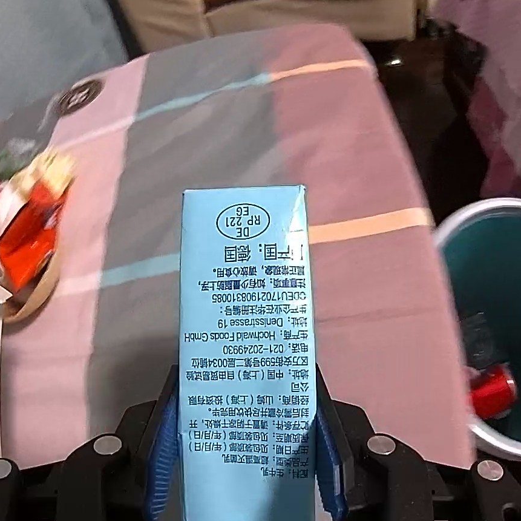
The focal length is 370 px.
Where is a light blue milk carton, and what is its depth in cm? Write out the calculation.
Position in the image: (245, 353)
Opposite edges: (176, 386), (315, 381)
Size in pixels = √((315 − 176)² + (386 − 381)²) = 139 px
Physical size ≈ 3.8 cm
Depth = focal length × physical size ÷ size in pixels = 370 × 3.8 ÷ 139 = 10.1 cm
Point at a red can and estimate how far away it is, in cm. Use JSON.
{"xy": [493, 393], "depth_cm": 32.6}
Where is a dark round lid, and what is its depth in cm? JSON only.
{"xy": [78, 96], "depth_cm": 45.0}
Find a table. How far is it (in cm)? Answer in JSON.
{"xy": [251, 93], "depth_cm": 34.3}
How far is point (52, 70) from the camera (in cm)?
66.1
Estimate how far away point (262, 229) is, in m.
0.106
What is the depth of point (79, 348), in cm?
25.7
